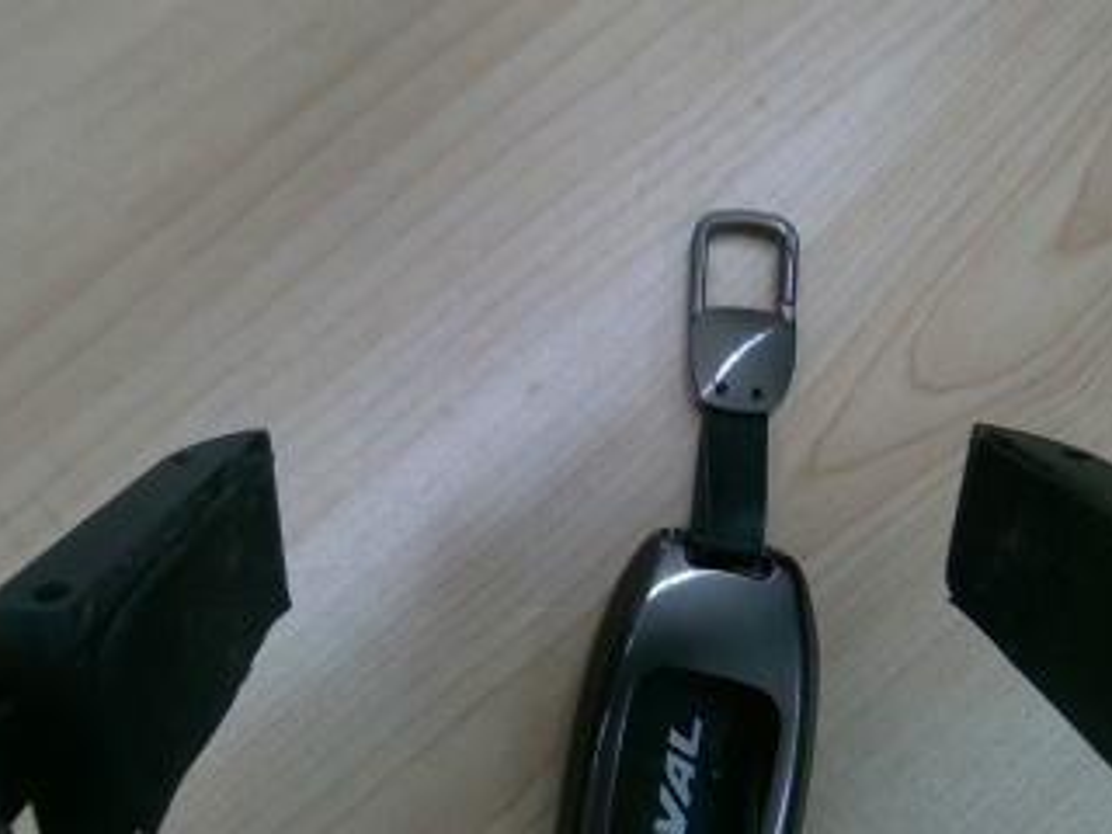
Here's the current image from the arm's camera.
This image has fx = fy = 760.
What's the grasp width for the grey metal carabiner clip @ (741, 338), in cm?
My estimate is 2.1 cm.

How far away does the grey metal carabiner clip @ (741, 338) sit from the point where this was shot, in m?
0.147 m.

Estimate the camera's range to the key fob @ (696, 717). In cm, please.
13.3 cm.

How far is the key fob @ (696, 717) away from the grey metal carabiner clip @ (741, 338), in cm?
Somewhere around 7.1 cm.

